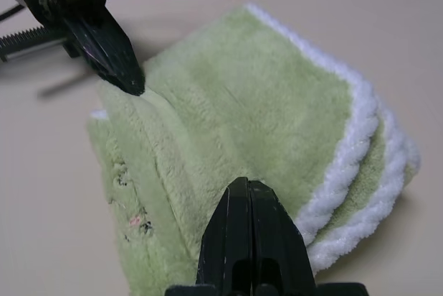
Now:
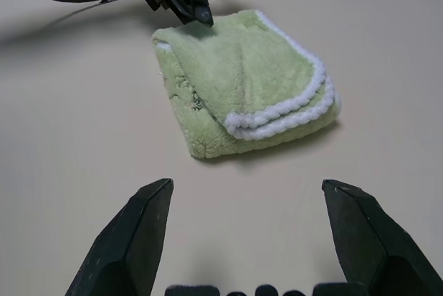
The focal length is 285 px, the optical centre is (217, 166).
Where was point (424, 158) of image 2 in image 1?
out of view
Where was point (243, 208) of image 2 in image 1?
out of view
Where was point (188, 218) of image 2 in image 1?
out of view
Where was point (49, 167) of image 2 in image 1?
out of view
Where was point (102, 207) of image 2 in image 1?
out of view
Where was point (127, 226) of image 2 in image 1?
on the gripper
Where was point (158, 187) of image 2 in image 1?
on the gripper
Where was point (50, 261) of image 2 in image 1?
out of view
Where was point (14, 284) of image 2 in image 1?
out of view
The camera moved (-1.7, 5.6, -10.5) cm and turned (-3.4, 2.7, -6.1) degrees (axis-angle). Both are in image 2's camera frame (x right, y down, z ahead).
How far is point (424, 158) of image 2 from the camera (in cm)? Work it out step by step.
Match in image 1: out of view, so can't triangulate
Estimated depth ~ 24.5 cm
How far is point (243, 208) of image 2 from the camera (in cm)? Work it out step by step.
Match in image 1: out of view, so can't triangulate
Estimated depth ~ 20.1 cm
